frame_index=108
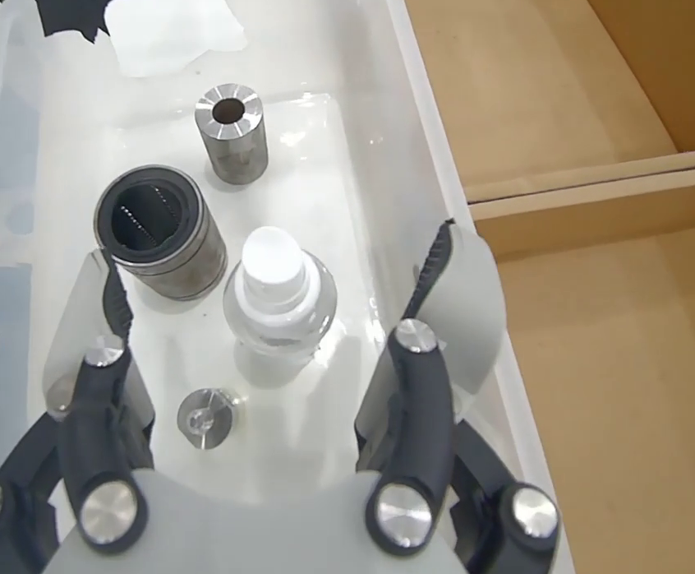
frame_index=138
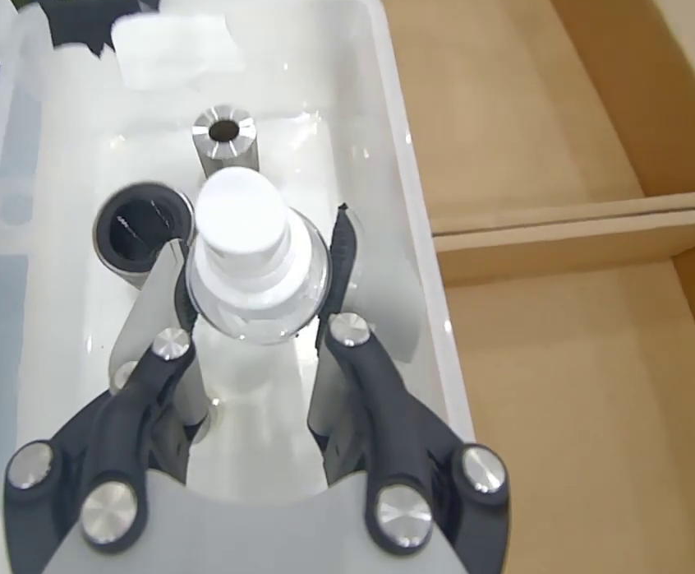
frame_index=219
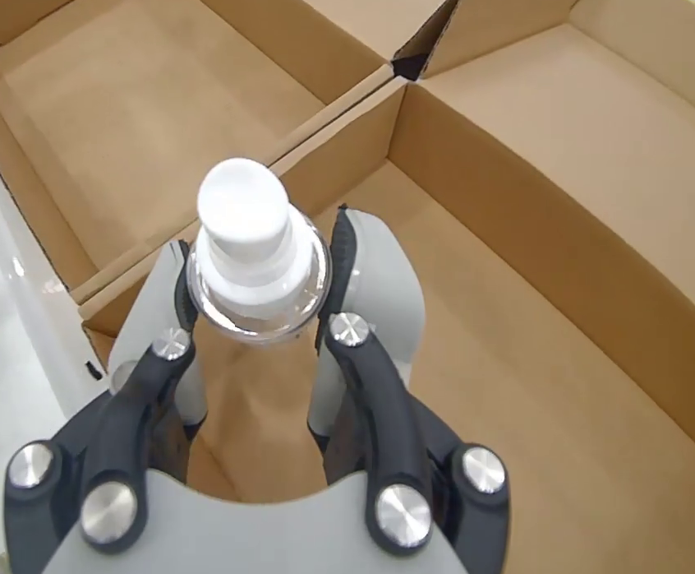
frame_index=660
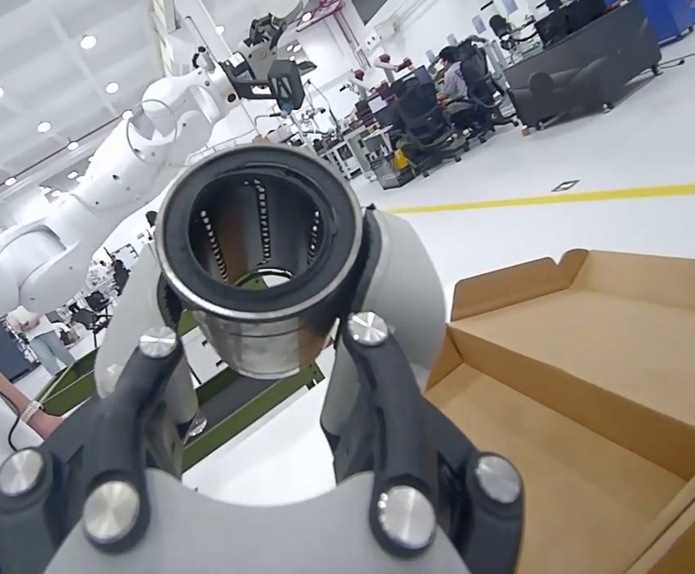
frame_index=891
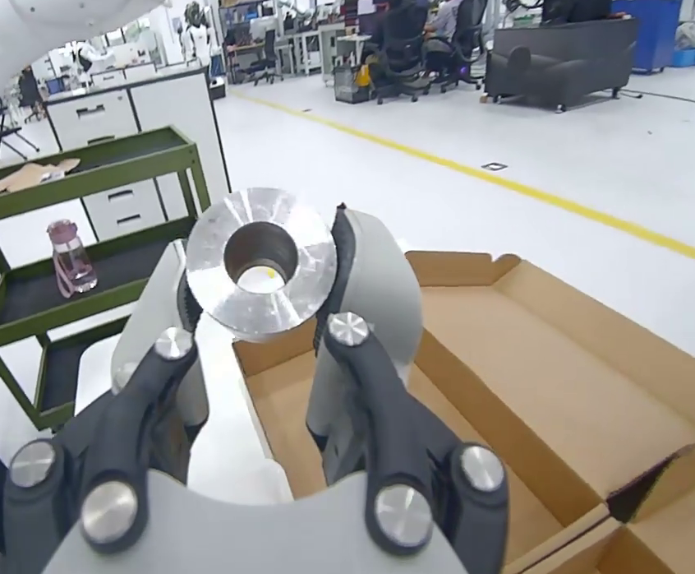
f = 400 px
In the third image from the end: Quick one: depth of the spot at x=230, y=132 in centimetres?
Estimated at 26.9 cm.

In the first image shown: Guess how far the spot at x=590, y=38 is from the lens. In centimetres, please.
Looks like 29.8 cm.

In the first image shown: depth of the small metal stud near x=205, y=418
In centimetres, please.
16.2 cm.

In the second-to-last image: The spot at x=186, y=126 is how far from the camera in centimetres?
It's 50.8 cm away.

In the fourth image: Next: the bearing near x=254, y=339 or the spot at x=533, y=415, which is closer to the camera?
The bearing near x=254, y=339 is nearer.

